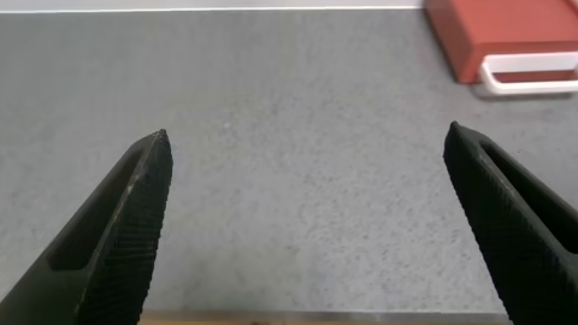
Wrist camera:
the depth at the spot at (530, 157), in centimeters? Return JSON.
Answer: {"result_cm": 52.2}
The spot at (325, 161) or the spot at (54, 71): which one is nearer the camera? Return JSON.
Answer: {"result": "spot at (325, 161)"}
Measure how much further back the spot at (189, 63) is relative to the spot at (266, 228). Use centimeters. Return JSON.
Answer: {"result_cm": 18.4}
How far apart are the spot at (236, 112) and the spot at (112, 60) in real space, point to point, in centimeters? Return JSON.
Answer: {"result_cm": 25.4}
